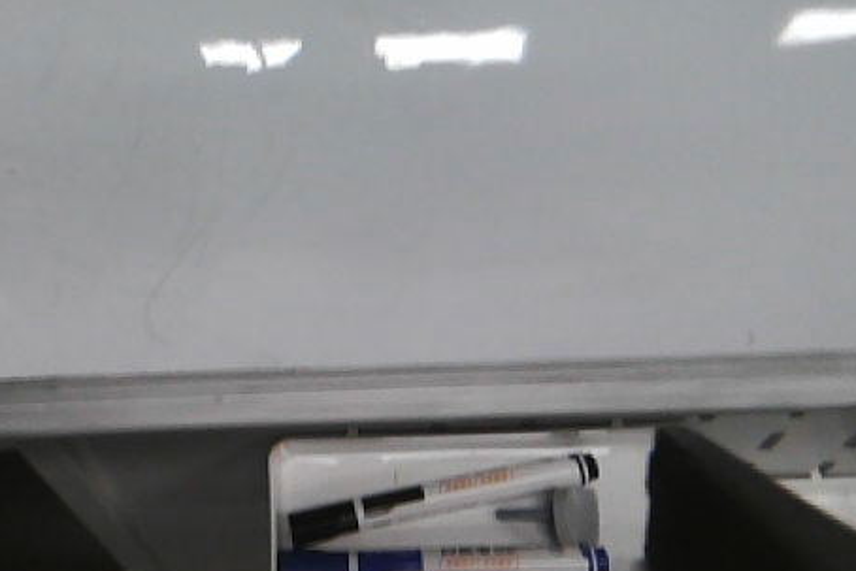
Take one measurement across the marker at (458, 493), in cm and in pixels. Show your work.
Real size: about 14.2 cm
Edge pixels: (290, 530), (596, 463)
Apparent size = sqrt((596 - 290)^2 + (530 - 463)^2) = 313 px
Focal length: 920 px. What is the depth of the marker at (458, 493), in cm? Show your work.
Depth = focal length * real size / apparent size = 920 * 14.2 / 313 = 41.7 cm
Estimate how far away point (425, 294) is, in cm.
28.0
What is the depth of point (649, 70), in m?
0.26
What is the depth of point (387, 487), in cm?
42.7
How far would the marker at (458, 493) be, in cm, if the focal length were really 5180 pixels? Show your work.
Depth = focal length * real size / apparent size = 5180 * 14.2 / 313 = 235.0 cm
